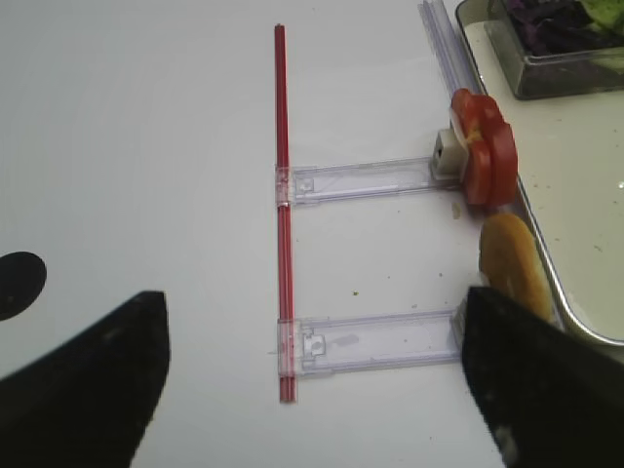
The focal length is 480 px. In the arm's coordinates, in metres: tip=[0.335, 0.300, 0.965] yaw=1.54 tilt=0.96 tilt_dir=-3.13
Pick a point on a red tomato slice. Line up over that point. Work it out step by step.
Red tomato slice: at (478, 175)
Where the gripper would land: (333, 445)
Offset right in the image: about 0.108 m
Offset up in the image: about 0.163 m
Image right, in the arm's axes = (cos(yaw), sin(yaw)) = (cos(1.54), sin(1.54)) = (0.031, 1.000)
Image up, in the arm's axes = (-sin(yaw), cos(yaw)) = (-1.000, 0.031)
Move = offset right * image right + offset up * image up = 0.108 * (0.031, 1.000) + 0.163 * (-1.000, 0.031) = (-0.160, 0.113) m
New position = tip + move = (0.335, 0.300) + (-0.160, 0.113) = (0.175, 0.413) m
Length of the move = sqrt((-0.160)^2 + 0.113^2) = 0.196 m
Lined up to begin with (within 0.02 m)? 0.196 >= 0.02, so no
